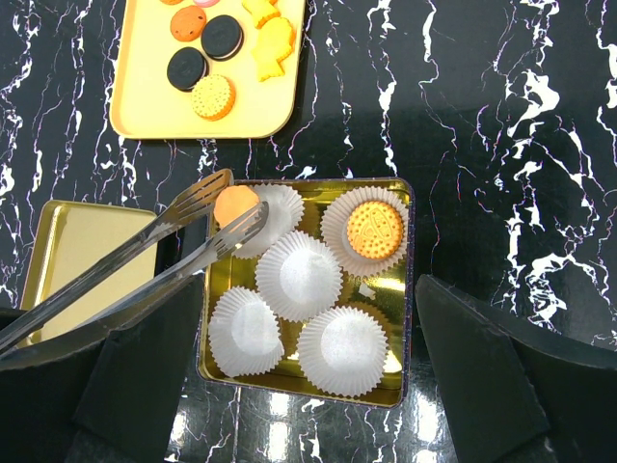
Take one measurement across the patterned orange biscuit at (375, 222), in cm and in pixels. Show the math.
Physical size ≈ 4.8 cm
Opposite edges: (375, 201), (375, 258)
Apparent size = 258 - 201 = 57 px
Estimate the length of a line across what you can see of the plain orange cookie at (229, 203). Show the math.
Physical size ≈ 3.9 cm
Opposite edges: (214, 214), (252, 188)
Apparent size = √((252 - 214)² + (214 - 188)²) = 46 px
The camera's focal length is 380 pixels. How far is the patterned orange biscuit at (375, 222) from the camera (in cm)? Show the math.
Distance = focal length · physical size / apparent size = 380 · 4.8 / 57 = 32.0 cm
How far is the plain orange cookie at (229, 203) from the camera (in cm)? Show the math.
Distance = focal length · physical size / apparent size = 380 · 3.9 / 46 = 32.2 cm
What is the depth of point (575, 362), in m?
0.063
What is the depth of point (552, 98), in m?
0.305
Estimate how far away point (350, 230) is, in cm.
32.4
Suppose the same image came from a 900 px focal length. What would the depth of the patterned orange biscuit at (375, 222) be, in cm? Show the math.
Distance = focal length · physical size / apparent size = 900 · 4.8 / 57 = 75.8 cm
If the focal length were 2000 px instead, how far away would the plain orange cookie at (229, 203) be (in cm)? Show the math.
Distance = focal length · physical size / apparent size = 2000 · 3.9 / 46 = 169.6 cm
